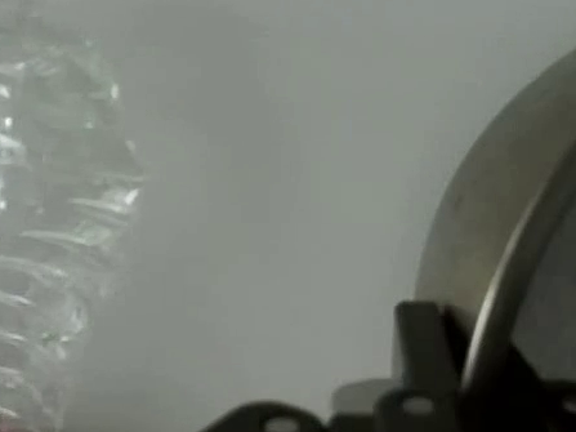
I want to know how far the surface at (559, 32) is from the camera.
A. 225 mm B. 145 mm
A. 225 mm
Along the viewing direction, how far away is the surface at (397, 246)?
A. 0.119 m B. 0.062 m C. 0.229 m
C. 0.229 m
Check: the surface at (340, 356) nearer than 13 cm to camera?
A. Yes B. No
B. No
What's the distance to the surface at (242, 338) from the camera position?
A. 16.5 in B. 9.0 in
B. 9.0 in
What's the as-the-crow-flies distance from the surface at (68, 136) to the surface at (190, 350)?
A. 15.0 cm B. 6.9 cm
B. 6.9 cm
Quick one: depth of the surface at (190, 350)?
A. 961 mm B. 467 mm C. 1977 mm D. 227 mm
D. 227 mm
